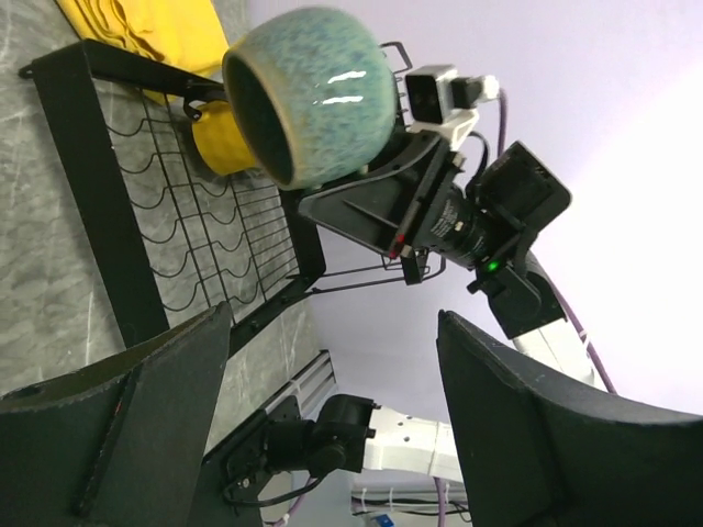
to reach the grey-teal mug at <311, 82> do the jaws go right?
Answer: nope
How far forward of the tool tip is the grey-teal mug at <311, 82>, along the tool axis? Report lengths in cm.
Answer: 14.9 cm ahead.
